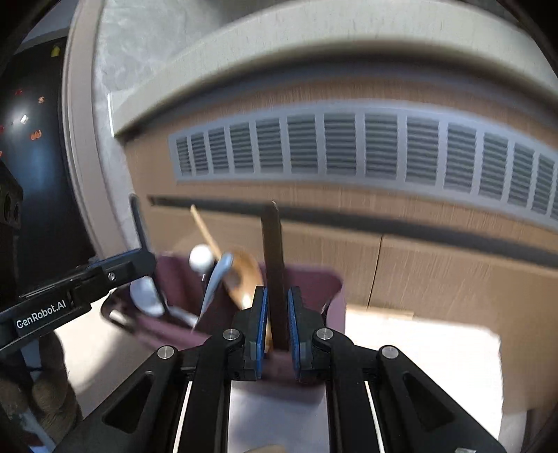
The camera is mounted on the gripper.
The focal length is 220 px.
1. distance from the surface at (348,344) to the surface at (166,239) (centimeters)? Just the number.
44
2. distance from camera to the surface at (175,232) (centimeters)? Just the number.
39
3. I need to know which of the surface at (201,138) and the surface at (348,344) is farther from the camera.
surface at (201,138)
